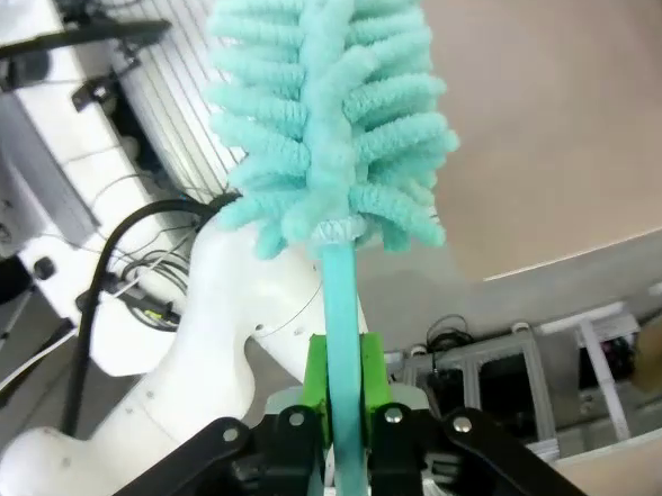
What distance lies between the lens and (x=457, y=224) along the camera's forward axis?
23.76 inches

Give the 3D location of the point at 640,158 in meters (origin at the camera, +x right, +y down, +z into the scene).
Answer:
(0.458, -0.135, 0.474)

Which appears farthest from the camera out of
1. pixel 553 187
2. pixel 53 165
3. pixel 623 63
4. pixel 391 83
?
pixel 53 165

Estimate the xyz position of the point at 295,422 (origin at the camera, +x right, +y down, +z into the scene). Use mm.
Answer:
(-9, 43, 95)

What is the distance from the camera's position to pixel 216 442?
0.089 metres

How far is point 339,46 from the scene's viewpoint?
0.320 feet

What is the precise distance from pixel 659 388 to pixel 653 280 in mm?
832

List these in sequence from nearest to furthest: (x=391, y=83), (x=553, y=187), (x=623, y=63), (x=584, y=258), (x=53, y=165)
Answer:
(x=391, y=83) < (x=623, y=63) < (x=553, y=187) < (x=53, y=165) < (x=584, y=258)

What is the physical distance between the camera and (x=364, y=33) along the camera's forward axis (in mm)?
99

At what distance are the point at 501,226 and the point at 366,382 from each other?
54.1 cm

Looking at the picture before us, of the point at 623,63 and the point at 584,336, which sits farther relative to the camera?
the point at 584,336

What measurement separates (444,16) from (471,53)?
0.201 ft

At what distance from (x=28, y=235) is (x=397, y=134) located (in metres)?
0.945

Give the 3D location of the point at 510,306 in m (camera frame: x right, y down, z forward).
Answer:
(0.789, 0.258, 1.668)

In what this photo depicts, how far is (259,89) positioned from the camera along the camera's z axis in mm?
105

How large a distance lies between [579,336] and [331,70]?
1.998 m

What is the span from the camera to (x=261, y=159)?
106 millimetres

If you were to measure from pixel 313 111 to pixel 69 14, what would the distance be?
2.906ft

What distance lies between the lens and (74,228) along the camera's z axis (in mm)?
803

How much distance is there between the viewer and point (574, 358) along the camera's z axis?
1.719 m

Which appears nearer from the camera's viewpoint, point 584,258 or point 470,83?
point 470,83

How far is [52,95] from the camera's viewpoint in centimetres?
65.4
